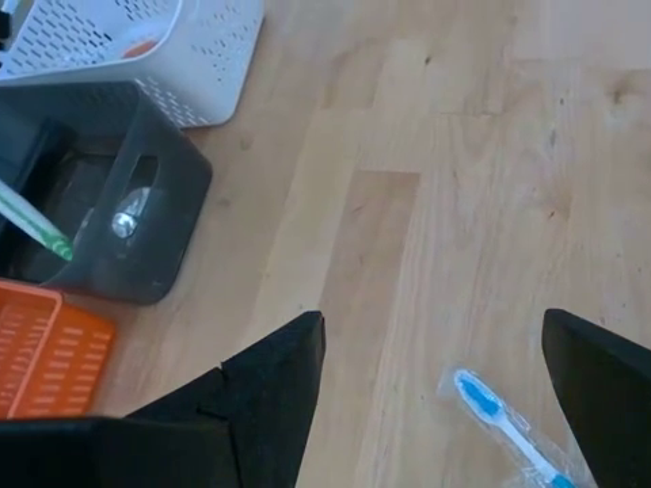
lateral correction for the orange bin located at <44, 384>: left
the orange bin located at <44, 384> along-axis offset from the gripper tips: 12.1 cm
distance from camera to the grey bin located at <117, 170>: 25.5 cm
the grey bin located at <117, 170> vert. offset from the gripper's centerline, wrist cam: 1.1 cm up
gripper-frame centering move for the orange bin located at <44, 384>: 21.9 cm left, 11.1 cm down
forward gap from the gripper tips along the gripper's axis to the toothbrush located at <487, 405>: 7.8 cm
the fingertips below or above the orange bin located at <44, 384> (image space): above
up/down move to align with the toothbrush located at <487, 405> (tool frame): 9.0 cm down
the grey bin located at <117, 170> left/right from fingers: 17.1 cm left
